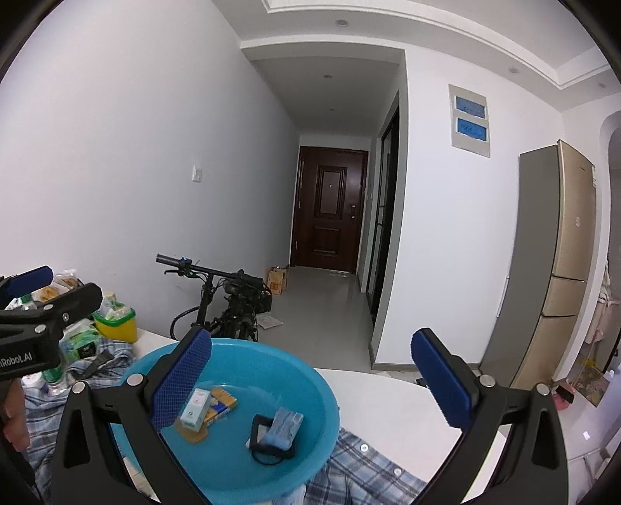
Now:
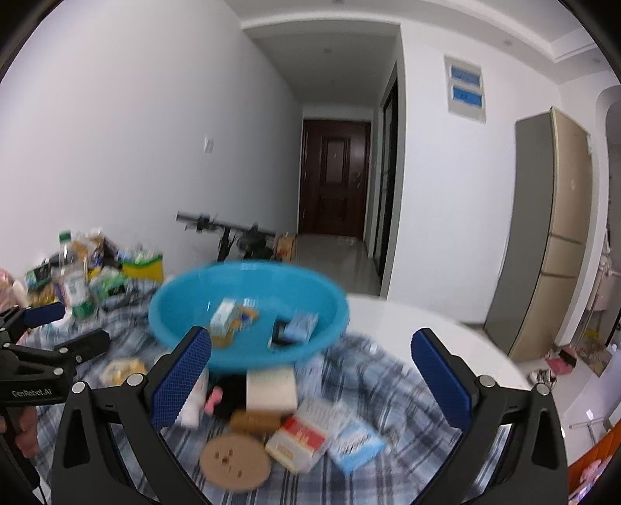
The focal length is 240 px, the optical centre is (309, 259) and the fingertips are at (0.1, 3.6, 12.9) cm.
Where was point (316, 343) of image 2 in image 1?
[299, 477]
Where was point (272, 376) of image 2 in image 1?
out of view
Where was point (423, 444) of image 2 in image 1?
out of view
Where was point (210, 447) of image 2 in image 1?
out of view
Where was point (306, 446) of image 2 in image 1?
out of view
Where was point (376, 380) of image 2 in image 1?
[365, 490]
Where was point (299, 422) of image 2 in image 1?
out of view
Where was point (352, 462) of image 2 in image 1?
out of view
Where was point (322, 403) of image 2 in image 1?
out of view
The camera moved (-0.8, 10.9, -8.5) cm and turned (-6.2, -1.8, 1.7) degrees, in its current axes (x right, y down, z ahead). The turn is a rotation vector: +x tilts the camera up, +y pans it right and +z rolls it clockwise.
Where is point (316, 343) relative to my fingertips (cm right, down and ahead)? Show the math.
In image 1: (299, 477)
Lens distortion: too large to triangulate
Estimated depth ≈ 28.3 cm
Right of the camera ≈ 0.9 cm
Down from the camera ≈ 10.4 cm
From the fingertips = (right, down, depth) - fingertips = (0.9, 10.4, 28.3) - (0.1, 3.6, 12.9) = (0.8, 6.8, 15.4) cm
Between the fingers? no
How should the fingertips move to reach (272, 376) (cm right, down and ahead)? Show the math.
In image 1: out of view, so can't triangulate
Estimated depth ≈ 25.6 cm
Right of the camera ≈ -4.3 cm
Down from the camera ≈ 13.8 cm
From the fingertips = (right, down, depth) - fingertips = (-4.3, 13.8, 25.6) - (0.1, 3.6, 12.9) = (-4.4, 10.2, 12.7) cm
Between the fingers? no
